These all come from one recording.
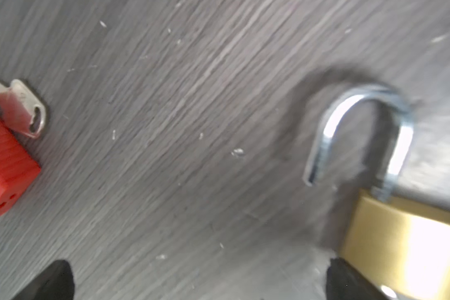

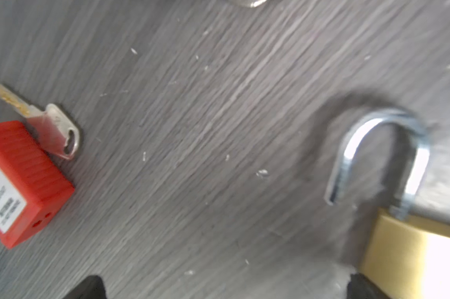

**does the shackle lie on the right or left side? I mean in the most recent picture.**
Right.

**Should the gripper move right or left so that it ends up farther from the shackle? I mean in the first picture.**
Left.

